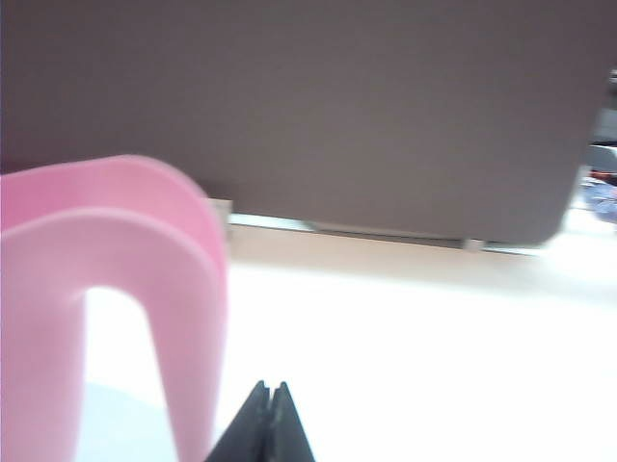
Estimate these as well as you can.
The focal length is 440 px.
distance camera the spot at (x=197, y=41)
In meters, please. 0.502 meters
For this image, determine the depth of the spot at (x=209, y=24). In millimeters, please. 492 millimeters
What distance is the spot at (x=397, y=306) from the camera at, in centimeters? 48.4 centimeters
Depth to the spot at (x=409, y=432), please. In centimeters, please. 33.2 centimeters
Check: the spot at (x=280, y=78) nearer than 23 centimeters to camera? No
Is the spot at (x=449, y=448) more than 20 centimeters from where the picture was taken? Yes
